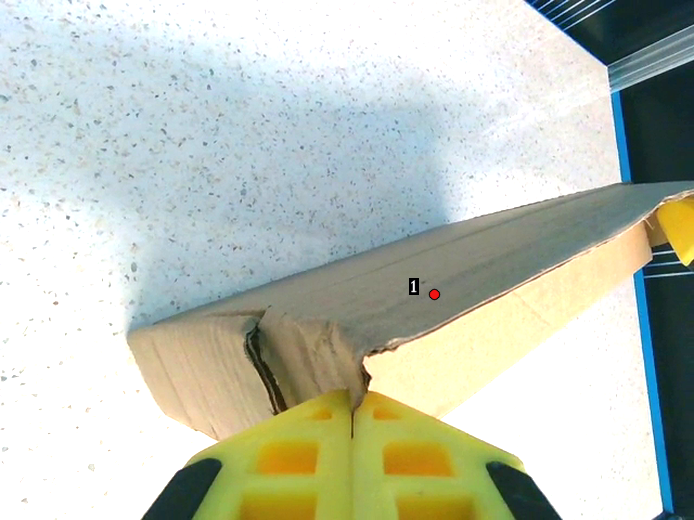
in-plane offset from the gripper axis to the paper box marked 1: 0.02 m right and 0.01 m up
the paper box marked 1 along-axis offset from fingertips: 0.04 m
